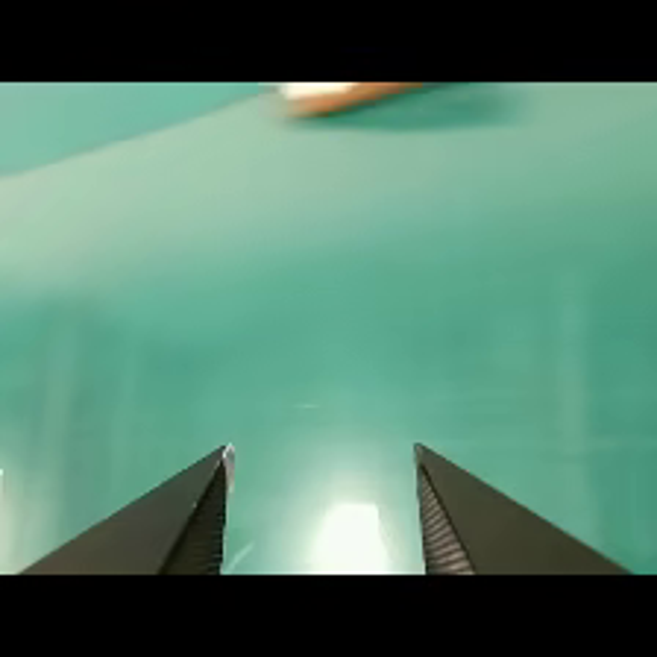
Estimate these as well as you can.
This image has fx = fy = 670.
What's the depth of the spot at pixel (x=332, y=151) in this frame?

~476 mm

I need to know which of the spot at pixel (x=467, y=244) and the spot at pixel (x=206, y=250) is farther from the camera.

the spot at pixel (x=206, y=250)

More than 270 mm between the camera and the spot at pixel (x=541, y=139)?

yes

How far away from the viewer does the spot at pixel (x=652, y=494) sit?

~339 mm

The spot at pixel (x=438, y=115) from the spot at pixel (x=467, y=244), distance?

~96 mm

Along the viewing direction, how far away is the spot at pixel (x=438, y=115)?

~451 mm

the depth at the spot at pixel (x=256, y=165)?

~502 mm

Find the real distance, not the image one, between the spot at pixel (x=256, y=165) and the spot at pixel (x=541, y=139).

~198 mm

